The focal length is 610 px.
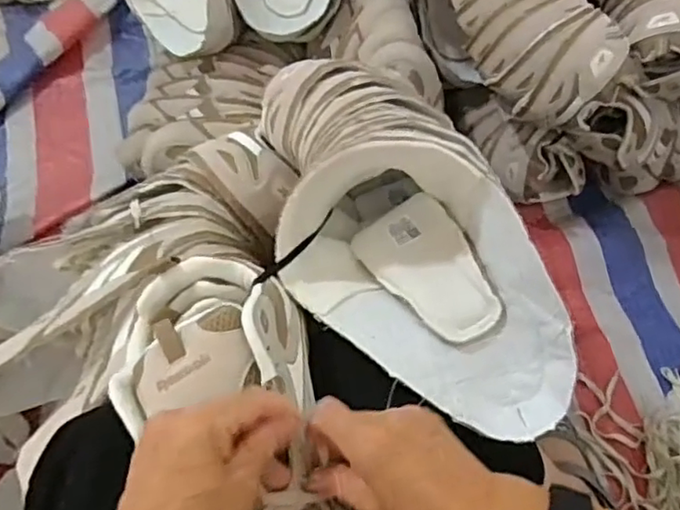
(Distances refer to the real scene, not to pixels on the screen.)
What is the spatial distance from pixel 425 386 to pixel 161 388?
0.559ft

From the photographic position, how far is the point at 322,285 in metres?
0.47

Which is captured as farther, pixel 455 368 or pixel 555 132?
pixel 555 132

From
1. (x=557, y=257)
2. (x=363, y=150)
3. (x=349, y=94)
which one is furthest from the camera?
(x=557, y=257)

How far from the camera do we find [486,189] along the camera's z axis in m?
0.44

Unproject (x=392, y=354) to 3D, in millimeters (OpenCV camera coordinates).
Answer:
(40, 70, 444)

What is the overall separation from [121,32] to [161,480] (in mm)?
987

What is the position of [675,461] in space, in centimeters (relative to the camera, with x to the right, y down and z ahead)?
(39.6, 24.4, 68.2)

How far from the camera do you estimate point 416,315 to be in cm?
46.9

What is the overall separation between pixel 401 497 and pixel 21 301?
46.1 cm

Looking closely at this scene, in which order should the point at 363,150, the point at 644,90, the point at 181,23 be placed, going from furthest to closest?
the point at 181,23 > the point at 644,90 > the point at 363,150

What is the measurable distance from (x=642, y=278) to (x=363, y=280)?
0.52 m

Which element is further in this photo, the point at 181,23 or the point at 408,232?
the point at 181,23

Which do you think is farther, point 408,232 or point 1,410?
point 1,410

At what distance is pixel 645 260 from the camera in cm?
82.2

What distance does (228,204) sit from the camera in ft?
2.03

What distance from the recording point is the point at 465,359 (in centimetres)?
45.6

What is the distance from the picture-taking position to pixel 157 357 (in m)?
0.40

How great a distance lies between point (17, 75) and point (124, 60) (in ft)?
0.51

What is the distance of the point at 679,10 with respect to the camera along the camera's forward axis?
64.2 centimetres

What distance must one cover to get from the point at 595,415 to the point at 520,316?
1.150ft

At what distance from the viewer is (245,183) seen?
62.3 cm

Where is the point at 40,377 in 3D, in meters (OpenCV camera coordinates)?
(-0.264, 0.107, 0.618)
